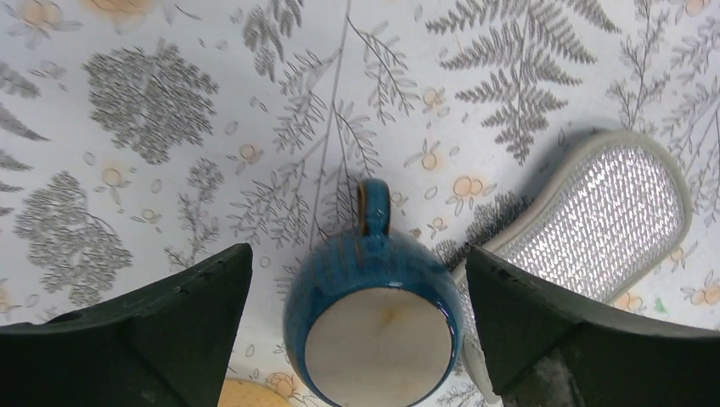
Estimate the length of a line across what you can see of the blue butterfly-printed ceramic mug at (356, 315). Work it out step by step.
Real span ≈ 7.8 cm
Edge pixels: (290, 362), (436, 259)
Span in pixels = √((436 - 290)² + (362 - 259)²) = 179 px
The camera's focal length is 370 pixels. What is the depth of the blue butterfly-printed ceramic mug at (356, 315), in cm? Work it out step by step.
Depth = focal length × real span / span in pixels = 370 × 7.8 / 179 = 16.1 cm
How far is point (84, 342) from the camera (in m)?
0.06
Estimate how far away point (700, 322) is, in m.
0.24
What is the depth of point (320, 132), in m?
0.19
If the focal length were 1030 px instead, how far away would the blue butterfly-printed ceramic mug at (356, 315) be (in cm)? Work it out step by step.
Depth = focal length × real span / span in pixels = 1030 × 7.8 / 179 = 44.9 cm
